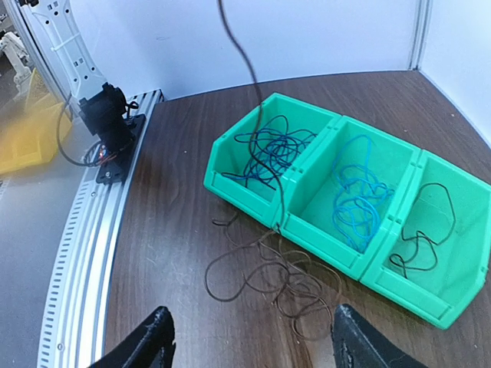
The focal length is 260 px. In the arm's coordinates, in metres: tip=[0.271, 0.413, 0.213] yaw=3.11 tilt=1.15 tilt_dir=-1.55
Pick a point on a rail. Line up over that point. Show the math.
Rail: pixel (77, 253)
Where the gripper would land: (275, 354)
Offset right in the picture ≈ -0.311 m
Offset up in the picture ≈ 0.127 m
Picture right, in the arm's axes = (cos(yaw), sin(yaw)) = (cos(3.11), sin(3.11)) = (-1.000, 0.032)
Picture up, in the arm's axes = (-sin(yaw), cos(yaw)) = (-0.032, -1.000)
Move = offset right · picture right + offset up · picture up = -0.311 · (-1.000, 0.032) + 0.127 · (-0.032, -1.000) = (0.307, -0.137) m
Goal = tip + move = (0.271, 0.413) + (0.307, -0.137) = (0.578, 0.276) m
Distance to move = √(0.307² + (-0.137)²) = 0.336 m
Lined up to begin with (within 0.02 m)? 0.336 ≥ 0.02, so no
